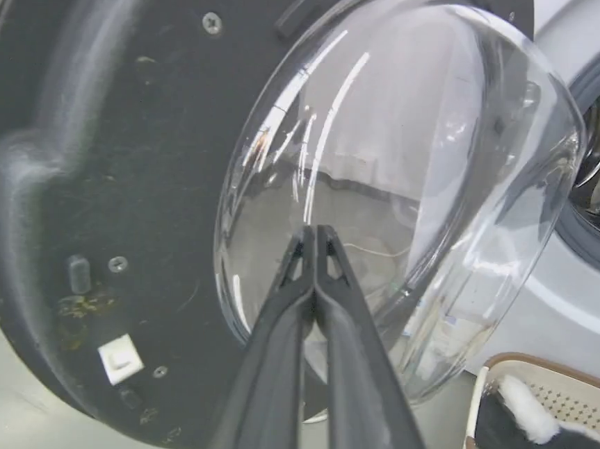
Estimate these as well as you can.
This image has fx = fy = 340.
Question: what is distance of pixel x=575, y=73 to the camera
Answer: Approximately 34.4 cm

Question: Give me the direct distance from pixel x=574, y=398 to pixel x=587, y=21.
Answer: Approximately 52.1 cm

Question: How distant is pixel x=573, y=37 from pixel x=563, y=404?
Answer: Approximately 52.4 cm

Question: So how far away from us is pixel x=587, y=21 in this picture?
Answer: Approximately 31.9 cm

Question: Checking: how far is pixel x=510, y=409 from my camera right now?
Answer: Approximately 48.0 cm

